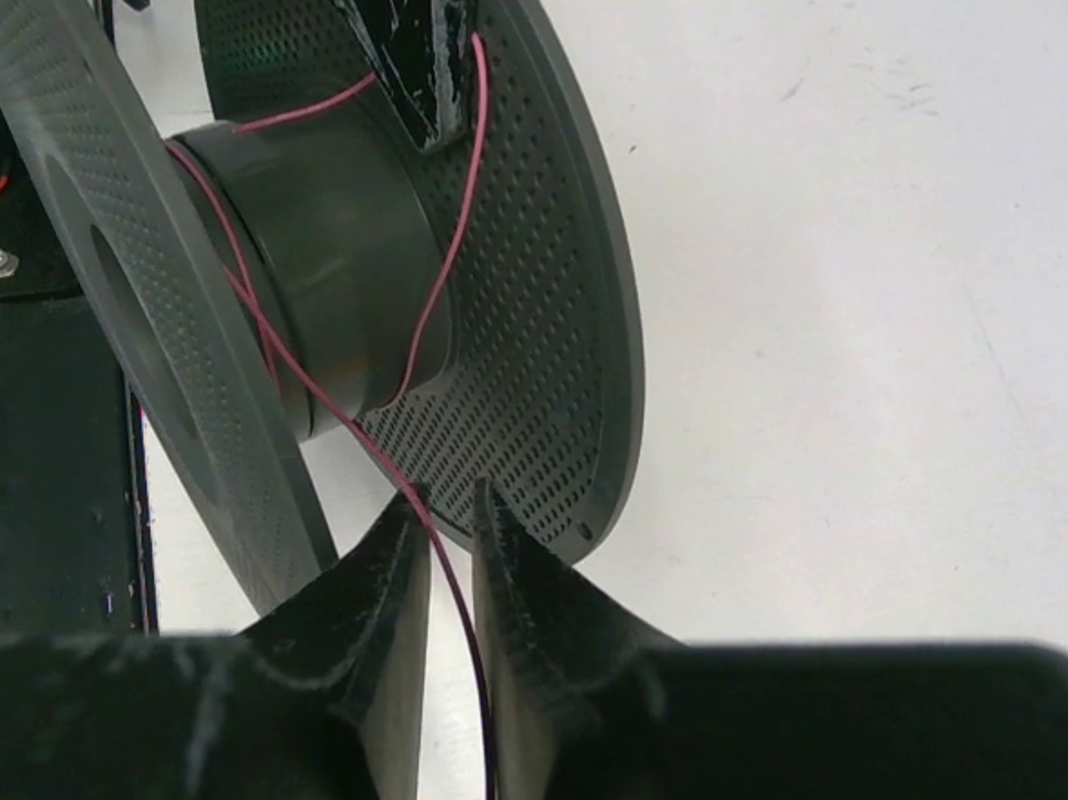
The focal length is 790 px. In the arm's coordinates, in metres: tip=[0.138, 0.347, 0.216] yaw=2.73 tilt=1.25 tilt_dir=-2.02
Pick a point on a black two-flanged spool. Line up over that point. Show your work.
Black two-flanged spool: at (339, 187)
Going straight down, the gripper lands at: (394, 613)
Gap right in the image ~ -0.025 m
Gap up in the image ~ 0.061 m
Image right, in the arm's axes = (cos(yaw), sin(yaw)) = (cos(2.73), sin(2.73)) = (-0.916, 0.400)
Image up, in the arm's axes = (-sin(yaw), cos(yaw)) = (-0.400, -0.916)
Move = gap right * image right + gap up * image up = -0.025 * (-0.916, 0.400) + 0.061 * (-0.400, -0.916) = (-0.001, -0.066) m
New position = tip + move = (0.138, 0.347) + (-0.001, -0.066) = (0.137, 0.281) m
Distance to move = sqrt((-0.001)**2 + (-0.066)**2) = 0.066 m
Already lined up (within 0.02 m)? 0.066 >= 0.02, so no
